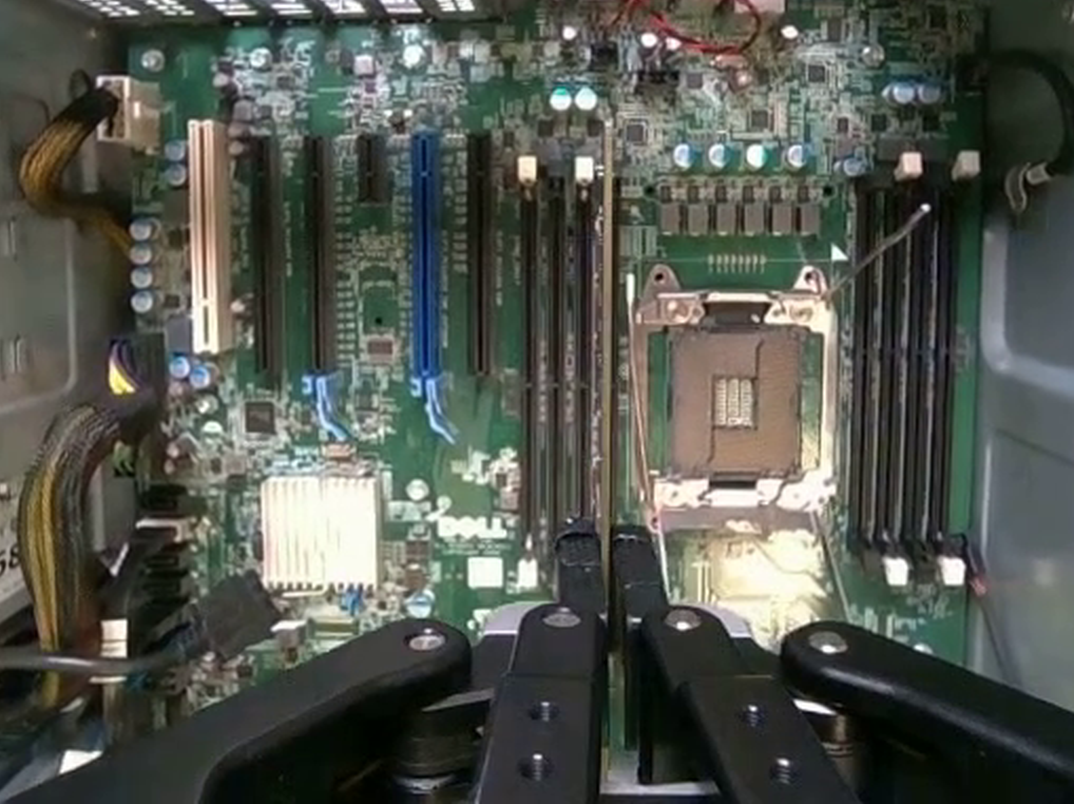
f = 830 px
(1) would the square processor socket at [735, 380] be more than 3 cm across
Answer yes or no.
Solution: Yes
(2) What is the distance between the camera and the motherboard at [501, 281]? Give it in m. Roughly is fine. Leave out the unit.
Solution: 0.31
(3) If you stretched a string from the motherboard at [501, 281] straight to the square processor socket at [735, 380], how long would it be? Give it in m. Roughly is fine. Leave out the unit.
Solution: 0.10
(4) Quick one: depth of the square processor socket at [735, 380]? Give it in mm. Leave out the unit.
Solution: 312
